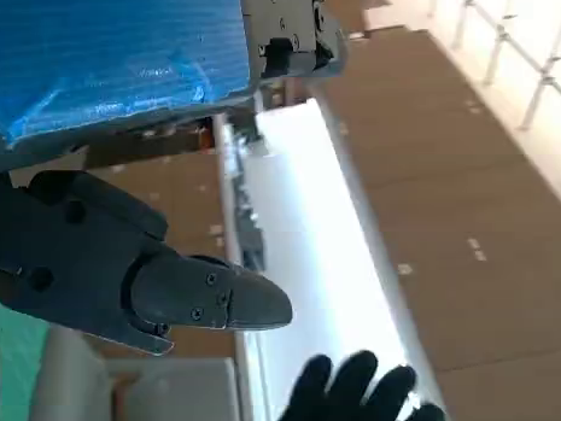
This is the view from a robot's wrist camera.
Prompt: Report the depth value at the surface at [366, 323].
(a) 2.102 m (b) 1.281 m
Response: (a) 2.102 m

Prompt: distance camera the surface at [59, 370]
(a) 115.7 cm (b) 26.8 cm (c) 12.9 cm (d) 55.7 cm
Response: (a) 115.7 cm

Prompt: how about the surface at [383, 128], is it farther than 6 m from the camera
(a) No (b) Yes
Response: (a) No

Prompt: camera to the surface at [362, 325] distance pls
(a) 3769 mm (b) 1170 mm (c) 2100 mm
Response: (c) 2100 mm

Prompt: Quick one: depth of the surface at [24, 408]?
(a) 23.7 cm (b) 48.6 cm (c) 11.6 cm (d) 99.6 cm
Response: (b) 48.6 cm

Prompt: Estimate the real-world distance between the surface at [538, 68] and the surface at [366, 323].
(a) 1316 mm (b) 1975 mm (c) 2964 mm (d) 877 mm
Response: (b) 1975 mm

